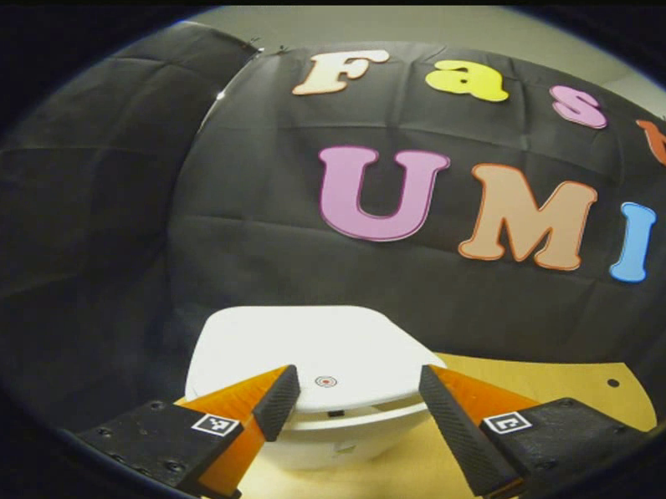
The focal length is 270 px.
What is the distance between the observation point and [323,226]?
0.696 metres

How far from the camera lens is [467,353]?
62.7 centimetres

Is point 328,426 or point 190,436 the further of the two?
point 328,426

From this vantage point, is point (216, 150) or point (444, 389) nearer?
point (444, 389)

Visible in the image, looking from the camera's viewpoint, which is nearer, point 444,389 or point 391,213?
point 444,389

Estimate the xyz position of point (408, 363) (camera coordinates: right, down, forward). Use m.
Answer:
(0.064, 0.112, 0.203)

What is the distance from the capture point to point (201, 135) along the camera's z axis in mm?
734

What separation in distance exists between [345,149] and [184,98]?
0.563 metres

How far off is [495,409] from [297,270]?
2.241 ft

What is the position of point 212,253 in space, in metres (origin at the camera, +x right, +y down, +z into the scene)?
(-0.380, 0.011, 0.775)

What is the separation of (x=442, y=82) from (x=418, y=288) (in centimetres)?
63.9

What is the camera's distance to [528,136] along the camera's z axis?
45.4 cm

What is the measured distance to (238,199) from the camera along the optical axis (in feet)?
2.417

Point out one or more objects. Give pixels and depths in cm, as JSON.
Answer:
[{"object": "white garbage bin", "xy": [325, 395], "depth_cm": 15.6}]

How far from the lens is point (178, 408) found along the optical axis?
7.5 cm

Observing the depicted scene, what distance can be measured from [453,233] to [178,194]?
0.842 metres

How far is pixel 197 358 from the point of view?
184 millimetres

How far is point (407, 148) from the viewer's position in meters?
0.572
